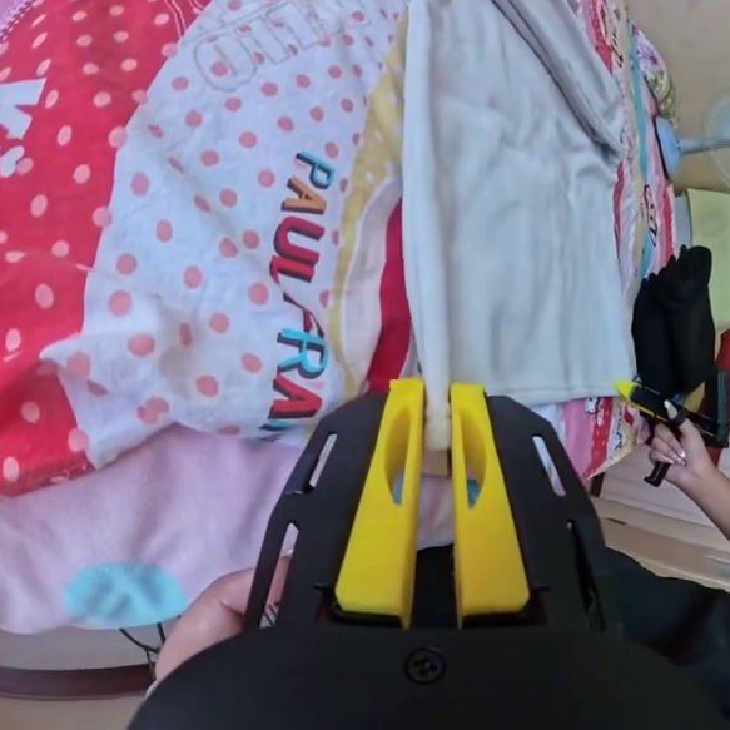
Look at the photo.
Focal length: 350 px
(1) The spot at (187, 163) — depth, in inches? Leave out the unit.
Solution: 5.7
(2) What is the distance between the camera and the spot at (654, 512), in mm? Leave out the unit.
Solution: 2052
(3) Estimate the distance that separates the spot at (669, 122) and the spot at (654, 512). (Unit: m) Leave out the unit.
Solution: 2.774
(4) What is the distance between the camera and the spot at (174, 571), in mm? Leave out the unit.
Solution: 143
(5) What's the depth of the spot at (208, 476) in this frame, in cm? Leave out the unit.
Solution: 15.4
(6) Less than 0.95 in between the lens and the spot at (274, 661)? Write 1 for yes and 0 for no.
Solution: 0
